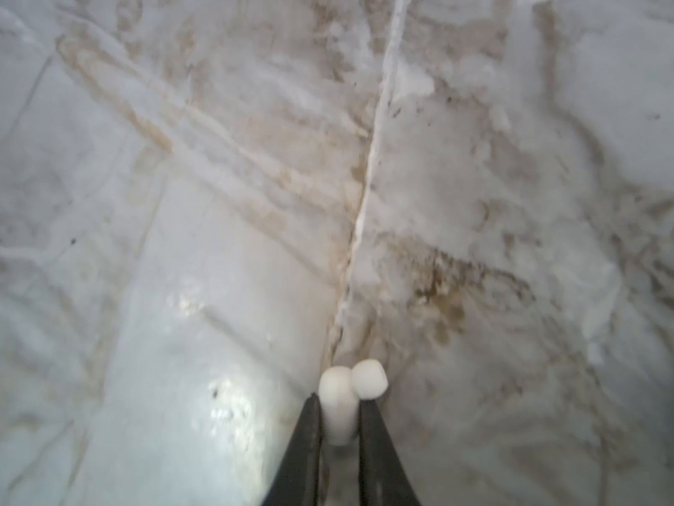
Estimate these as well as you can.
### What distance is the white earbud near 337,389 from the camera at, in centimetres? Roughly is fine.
Approx. 9 cm

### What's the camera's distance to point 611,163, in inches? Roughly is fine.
Approx. 4 in

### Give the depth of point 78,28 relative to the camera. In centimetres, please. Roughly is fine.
Approx. 13 cm

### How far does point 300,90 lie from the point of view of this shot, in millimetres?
Approx. 118 mm

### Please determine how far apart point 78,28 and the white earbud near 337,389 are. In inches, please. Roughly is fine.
Approx. 7 in

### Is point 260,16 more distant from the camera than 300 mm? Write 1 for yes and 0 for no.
0

